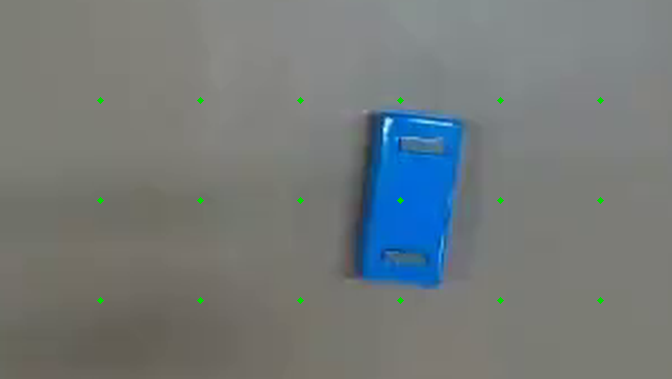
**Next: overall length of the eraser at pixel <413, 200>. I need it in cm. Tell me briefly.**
Roughly 10.9 cm.

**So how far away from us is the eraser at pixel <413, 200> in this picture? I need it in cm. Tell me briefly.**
Approximately 54.9 cm.

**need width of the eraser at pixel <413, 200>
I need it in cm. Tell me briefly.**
Somewhere near 6.1 cm.

